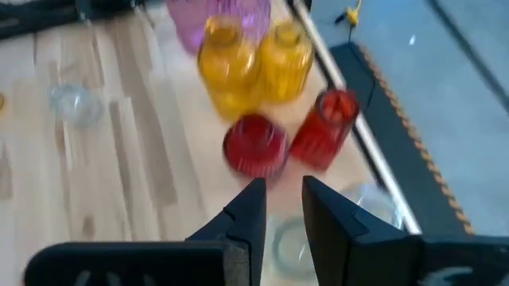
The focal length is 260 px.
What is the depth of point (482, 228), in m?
1.20
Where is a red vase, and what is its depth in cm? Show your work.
Position in the image: (326, 127)
Opposite edges: (307, 115), (345, 136)
Size in pixels = √((345 − 307)² + (136 − 115)²) = 43 px
Real size ≈ 3.9 cm
Depth = focal length × real size / size in pixels = 260 × 3.9 / 43 = 23.6 cm
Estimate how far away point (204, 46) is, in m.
0.24
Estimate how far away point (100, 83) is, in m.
0.51
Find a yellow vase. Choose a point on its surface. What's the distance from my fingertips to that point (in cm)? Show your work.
Where the fingertips would meet: pixel (284, 187), depth ≈ 10.9 cm
Yellow vase: pixel (228, 64), depth ≈ 23.6 cm
Ahead = object depth − fingertip depth = 23.6 − 10.9 = 12.7 cm
Right of the fingertips ≈ -3.9 cm
Down from the fingertips ≈ -9.1 cm
Straight-line distance = √(ahead² + right² + down²) = √(12.7² + (-3.9)² + (-9.1)²) = 16.1 cm
